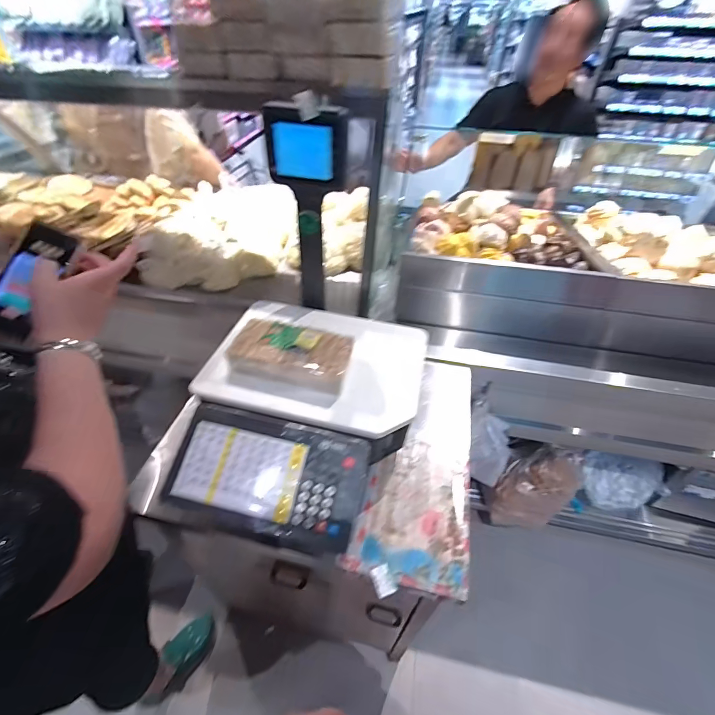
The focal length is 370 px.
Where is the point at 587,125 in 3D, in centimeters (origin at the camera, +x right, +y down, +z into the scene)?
(93.4, -94.4, 153.1)

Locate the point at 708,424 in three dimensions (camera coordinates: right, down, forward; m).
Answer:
(1.233, 0.237, 1.319)

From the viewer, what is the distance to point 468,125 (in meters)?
1.589

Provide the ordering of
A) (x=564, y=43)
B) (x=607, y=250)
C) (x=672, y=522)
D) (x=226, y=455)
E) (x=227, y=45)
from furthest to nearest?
1. (x=672, y=522)
2. (x=564, y=43)
3. (x=607, y=250)
4. (x=227, y=45)
5. (x=226, y=455)

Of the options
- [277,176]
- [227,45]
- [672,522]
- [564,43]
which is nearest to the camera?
[277,176]

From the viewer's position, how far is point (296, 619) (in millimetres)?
1189

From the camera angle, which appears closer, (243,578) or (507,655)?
(243,578)

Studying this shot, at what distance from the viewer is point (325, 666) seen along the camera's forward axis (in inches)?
43.18

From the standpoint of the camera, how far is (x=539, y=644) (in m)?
1.345

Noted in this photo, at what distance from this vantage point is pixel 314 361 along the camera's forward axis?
644mm

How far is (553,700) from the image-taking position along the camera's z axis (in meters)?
1.102

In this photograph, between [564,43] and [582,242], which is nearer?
[582,242]

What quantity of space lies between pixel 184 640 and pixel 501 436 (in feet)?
3.648

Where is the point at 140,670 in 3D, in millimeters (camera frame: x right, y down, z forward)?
(-469, 676, 781)

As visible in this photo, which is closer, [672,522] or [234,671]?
[234,671]

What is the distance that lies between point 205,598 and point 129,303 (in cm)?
112.6

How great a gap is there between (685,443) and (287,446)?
61.75 inches

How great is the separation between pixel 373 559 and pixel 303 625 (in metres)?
0.843

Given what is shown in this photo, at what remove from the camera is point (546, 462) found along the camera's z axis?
1157 mm

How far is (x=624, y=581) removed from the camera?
1.690 m

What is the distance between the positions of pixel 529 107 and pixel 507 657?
215.2 cm

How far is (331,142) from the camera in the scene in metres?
0.615

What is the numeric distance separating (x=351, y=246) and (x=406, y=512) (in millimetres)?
838
